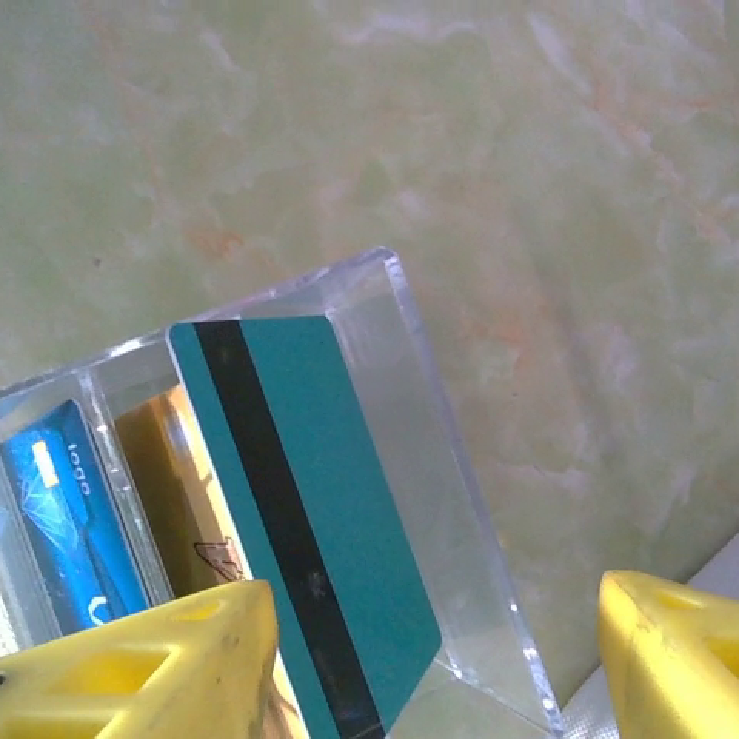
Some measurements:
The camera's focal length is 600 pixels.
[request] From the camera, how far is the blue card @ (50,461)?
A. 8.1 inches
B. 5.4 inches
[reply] B.
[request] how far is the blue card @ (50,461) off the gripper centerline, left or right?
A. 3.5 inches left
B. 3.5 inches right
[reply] A.
